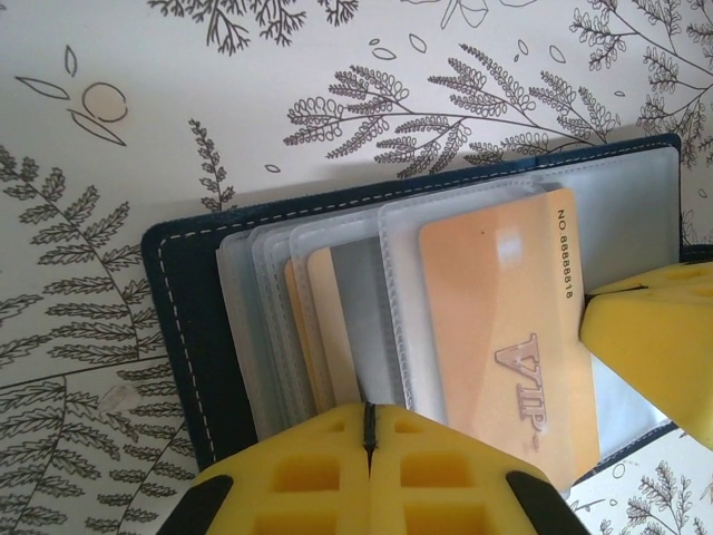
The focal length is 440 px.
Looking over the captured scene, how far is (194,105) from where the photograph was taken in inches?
3.46

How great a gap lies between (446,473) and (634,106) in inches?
5.36

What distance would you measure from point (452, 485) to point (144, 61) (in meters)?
0.10

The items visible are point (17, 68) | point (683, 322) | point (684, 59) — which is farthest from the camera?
point (684, 59)

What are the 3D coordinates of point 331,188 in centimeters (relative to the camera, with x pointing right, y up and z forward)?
(-0.7, 1.9, 10.2)

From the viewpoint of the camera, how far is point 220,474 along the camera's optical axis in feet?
0.21

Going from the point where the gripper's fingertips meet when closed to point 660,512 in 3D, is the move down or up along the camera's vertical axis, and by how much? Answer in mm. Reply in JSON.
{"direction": "down", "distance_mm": 61}

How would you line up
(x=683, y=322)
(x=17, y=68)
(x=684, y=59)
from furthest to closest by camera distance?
(x=684, y=59), (x=683, y=322), (x=17, y=68)

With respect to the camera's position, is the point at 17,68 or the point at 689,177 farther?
the point at 689,177

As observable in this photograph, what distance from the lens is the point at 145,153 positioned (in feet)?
0.28

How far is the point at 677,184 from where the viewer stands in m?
0.14

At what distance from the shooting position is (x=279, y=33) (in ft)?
0.31

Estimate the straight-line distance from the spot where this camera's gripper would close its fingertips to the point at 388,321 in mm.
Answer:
23

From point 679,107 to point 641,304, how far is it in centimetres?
9.0

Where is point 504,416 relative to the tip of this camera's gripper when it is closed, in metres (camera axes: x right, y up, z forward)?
(0.035, -0.004, 0.017)

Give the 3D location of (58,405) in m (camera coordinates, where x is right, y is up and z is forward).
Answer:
(-0.058, -0.026, 0.083)

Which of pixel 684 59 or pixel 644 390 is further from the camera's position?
pixel 684 59

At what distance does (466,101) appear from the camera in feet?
0.38

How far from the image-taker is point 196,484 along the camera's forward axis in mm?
62

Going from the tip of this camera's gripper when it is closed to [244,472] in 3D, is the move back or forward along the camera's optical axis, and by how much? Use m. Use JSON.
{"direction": "back", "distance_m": 0.029}

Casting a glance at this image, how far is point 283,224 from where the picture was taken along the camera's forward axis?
0.09 m

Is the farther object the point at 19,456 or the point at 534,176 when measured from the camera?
the point at 534,176

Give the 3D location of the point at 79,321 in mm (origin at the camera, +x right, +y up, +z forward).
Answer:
(-54, -10, 83)

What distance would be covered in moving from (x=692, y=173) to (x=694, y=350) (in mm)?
94

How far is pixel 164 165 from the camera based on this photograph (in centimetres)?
8.7

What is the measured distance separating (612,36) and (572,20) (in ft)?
0.06

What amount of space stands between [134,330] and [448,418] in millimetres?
72
